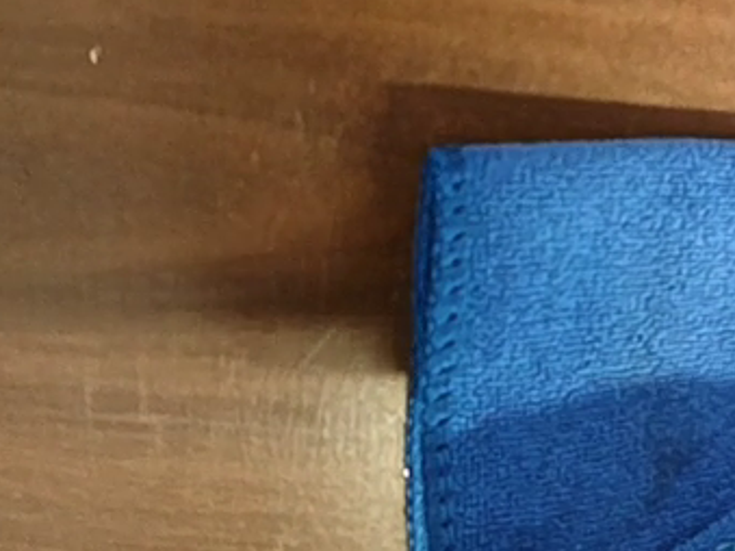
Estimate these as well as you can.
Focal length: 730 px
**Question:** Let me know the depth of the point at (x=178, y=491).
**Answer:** 152 millimetres

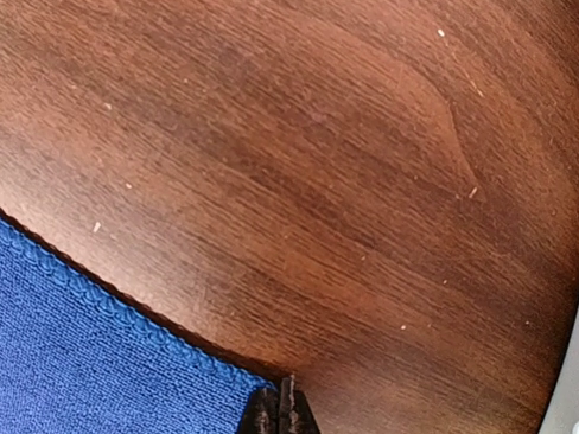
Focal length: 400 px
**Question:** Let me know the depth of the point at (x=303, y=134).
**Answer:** 84 millimetres

